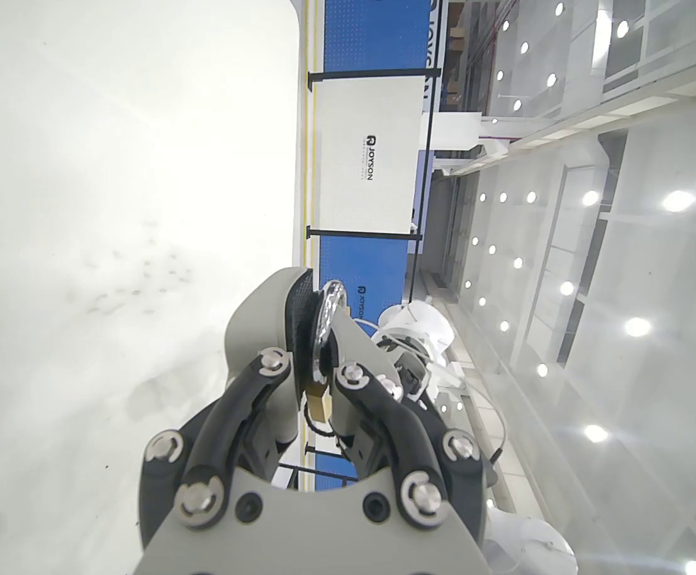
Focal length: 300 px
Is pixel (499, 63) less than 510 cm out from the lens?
Nope.
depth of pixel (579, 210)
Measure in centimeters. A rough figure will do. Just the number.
905
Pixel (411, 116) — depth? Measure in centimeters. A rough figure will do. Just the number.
272
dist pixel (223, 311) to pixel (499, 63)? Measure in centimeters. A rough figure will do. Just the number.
1342
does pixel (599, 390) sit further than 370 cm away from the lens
Yep.
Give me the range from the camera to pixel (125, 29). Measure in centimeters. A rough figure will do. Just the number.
18
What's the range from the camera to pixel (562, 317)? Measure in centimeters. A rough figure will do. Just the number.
901
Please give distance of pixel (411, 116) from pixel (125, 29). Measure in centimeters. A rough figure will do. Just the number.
295
